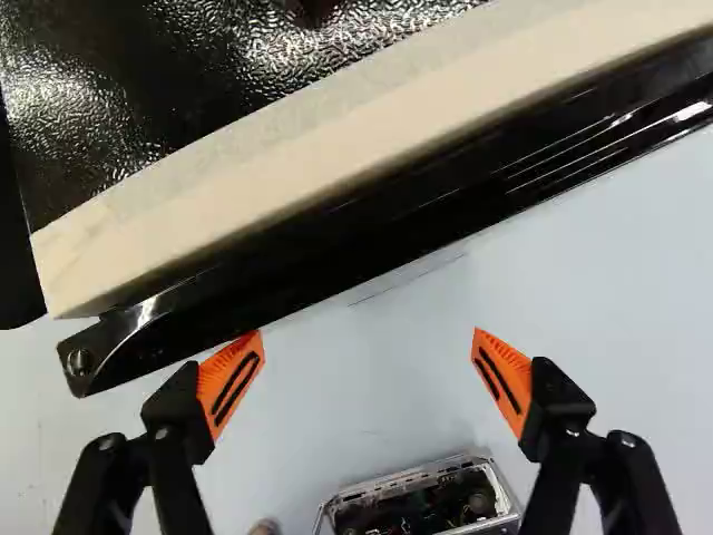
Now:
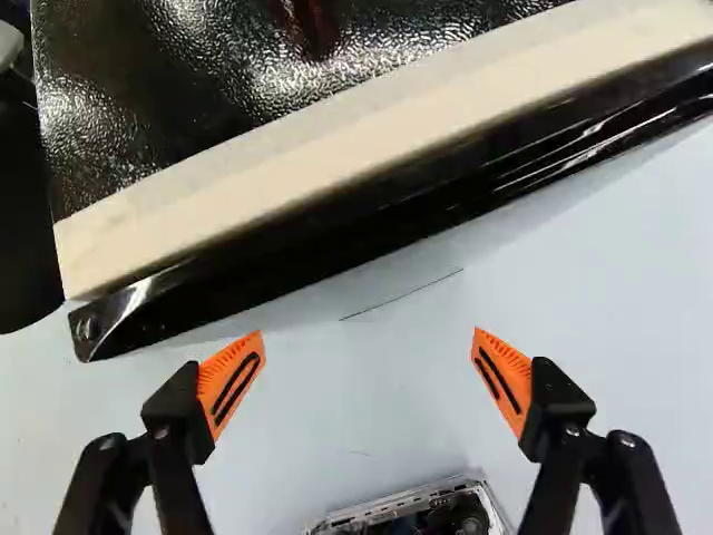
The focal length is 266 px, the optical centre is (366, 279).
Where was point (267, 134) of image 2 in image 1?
[258, 123]
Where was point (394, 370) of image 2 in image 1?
[401, 353]
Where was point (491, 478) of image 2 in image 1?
[497, 455]
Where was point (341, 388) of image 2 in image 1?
[348, 371]
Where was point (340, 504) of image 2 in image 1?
[350, 480]
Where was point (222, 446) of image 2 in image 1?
[234, 428]
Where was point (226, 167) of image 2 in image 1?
[213, 165]
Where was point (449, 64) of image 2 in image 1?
[471, 30]
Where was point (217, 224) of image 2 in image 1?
[207, 232]
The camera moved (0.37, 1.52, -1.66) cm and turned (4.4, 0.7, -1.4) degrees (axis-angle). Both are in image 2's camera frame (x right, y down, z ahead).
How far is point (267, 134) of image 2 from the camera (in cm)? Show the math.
In image 1: (258, 123)
Lens distortion: small
Without the rotation = (258, 123) rotated by (-4.4, -0.7, 1.4) degrees = (262, 146)
Disparity in y = 146 − 134 = 12 px
Pixels from centre = 146 − 279 = -133 px
Depth = (focal length × move down − pixels from centre × move ahead) ÷ disparity = (266 × 1.52 − (-133) × (-1.66)) ÷ 12 = (404.32 − 220.78) ÷ 12 = 183.54 ÷ 12 = 15.3 cm
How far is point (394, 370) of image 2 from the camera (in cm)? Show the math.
In image 1: (401, 353)
Lens distortion: small
Without the rotation = (401, 353) rotated by (-4.4, -0.7, 1.4) degrees = (396, 376)
Disparity in y = 376 − 370 = 6 px, too small to triangulate
Depth ≈ 89.3 cm
